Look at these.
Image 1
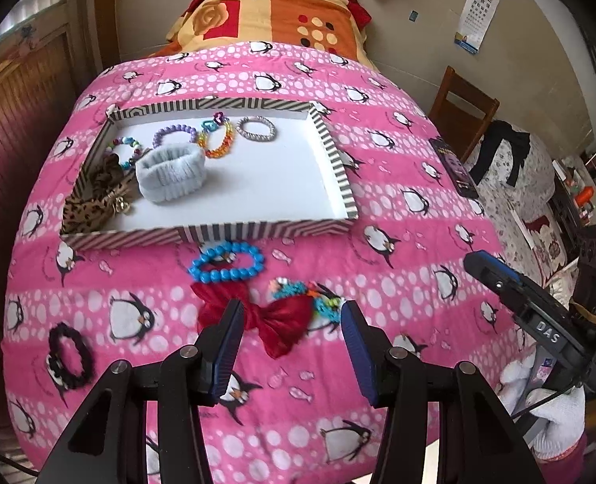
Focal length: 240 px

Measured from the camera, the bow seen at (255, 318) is 7.8 inches away.
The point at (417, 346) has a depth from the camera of 9.3 inches.
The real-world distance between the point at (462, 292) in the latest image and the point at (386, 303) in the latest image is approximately 5.8 inches.
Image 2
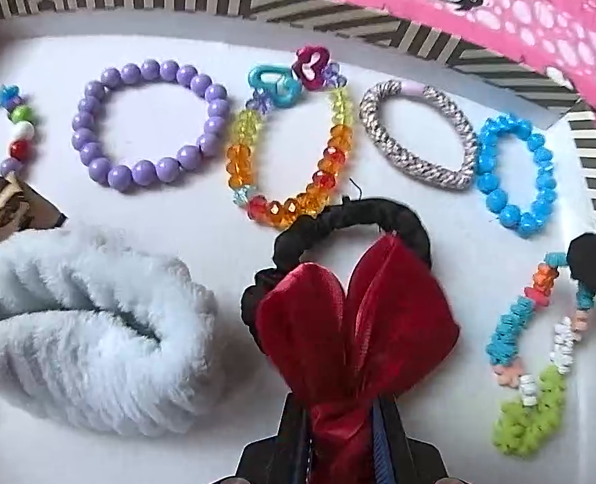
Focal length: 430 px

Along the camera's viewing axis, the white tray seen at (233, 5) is 6.8 inches out.
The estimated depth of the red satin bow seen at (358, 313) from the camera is 4.6 inches.
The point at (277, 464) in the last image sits 3.2 inches from the camera.
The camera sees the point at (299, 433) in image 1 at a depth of 6.7 inches.
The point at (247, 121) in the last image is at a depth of 6.7 inches.
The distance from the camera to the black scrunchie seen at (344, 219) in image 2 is 6.1 inches.
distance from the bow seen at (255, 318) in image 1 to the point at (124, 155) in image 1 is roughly 11.2 inches
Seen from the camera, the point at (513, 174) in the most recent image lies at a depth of 7.6 inches.
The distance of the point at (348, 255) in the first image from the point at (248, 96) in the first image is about 13.0 inches.
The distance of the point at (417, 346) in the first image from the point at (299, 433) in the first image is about 6.3 inches.
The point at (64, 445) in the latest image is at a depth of 4.5 inches.
